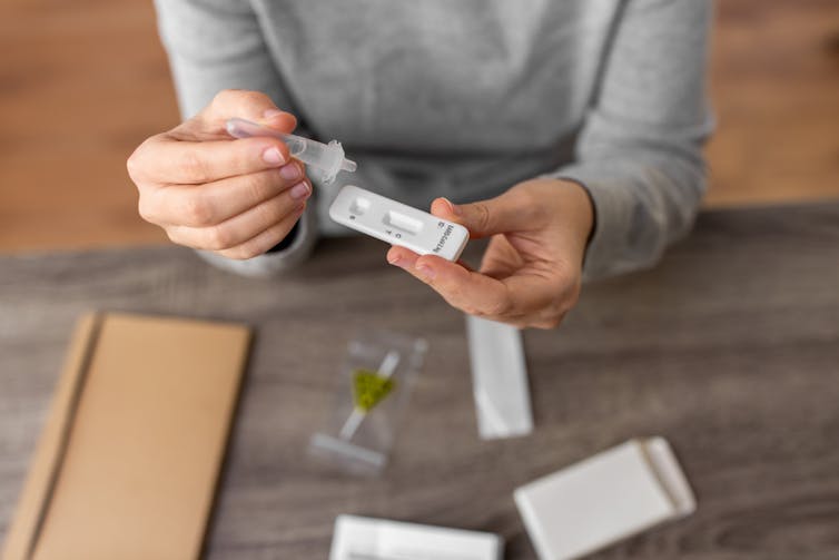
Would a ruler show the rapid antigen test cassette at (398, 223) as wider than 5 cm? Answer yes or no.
No.
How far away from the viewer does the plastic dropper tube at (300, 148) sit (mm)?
530 mm.
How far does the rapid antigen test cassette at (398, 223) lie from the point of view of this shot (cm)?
53 cm.
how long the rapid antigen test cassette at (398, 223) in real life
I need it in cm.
7 cm.
